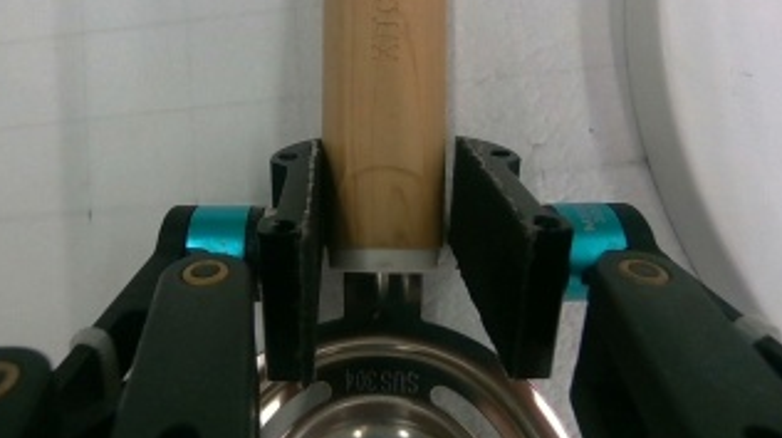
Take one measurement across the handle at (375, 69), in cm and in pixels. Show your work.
Physical size ≈ 2.2 cm
Edge pixels: (325, 69), (446, 69)
Size in the image = 446 - 325 = 121 px
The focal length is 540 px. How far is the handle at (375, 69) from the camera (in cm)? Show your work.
Depth = focal length * physical size / size in the image = 540 * 2.2 / 121 = 9.8 cm
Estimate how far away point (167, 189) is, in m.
0.119
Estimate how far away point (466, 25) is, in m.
0.116
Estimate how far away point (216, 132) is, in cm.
12.0
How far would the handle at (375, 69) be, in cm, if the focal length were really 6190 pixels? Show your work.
Depth = focal length * physical size / size in the image = 6190 * 2.2 / 121 = 112.5 cm
